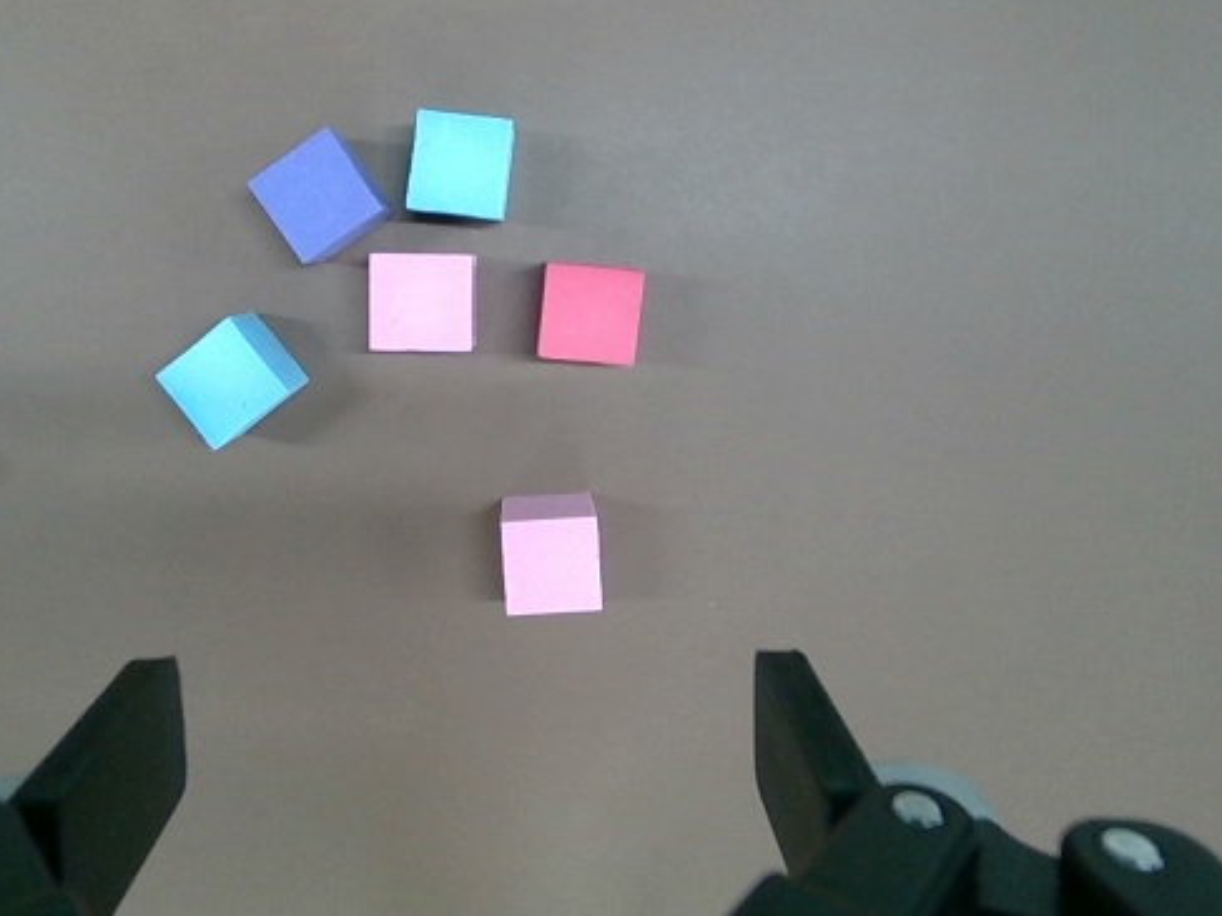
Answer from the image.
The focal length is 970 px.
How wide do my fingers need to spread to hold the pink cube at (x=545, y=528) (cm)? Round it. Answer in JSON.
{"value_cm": 6}
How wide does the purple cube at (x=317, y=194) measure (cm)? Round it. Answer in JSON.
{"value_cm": 6}
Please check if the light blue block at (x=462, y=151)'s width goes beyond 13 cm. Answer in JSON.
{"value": false}
